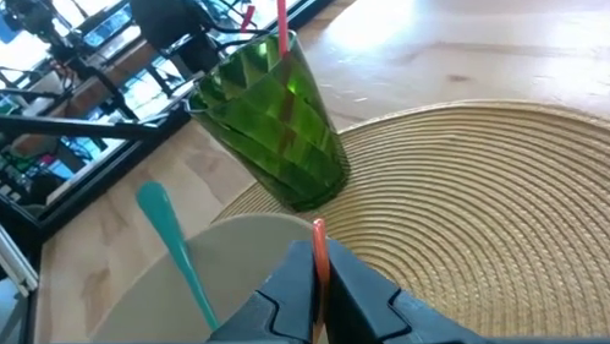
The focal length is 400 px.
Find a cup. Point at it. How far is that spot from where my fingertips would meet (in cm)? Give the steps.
Where the fingertips would meet: pixel (325, 261), depth ≈ 10.9 cm
Cup: pixel (269, 115), depth ≈ 24.2 cm
Forward = object depth - fingertip depth = 24.2 - 10.9 = 13.3 cm
Right of the fingertips ≈ -2.1 cm
Down from the fingertips ≈ -6.5 cm
Total distance = sqrt(forward^2 + right^2 + down^2) = sqrt(13.3^2 + (-2.1)^2 + (-6.5)^2) = 15.0 cm
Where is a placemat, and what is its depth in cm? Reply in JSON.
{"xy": [484, 208], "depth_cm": 23.0}
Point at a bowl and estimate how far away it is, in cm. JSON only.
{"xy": [252, 263], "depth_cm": 24.3}
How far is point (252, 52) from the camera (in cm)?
29.5
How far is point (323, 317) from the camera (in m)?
0.095
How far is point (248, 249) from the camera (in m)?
0.239
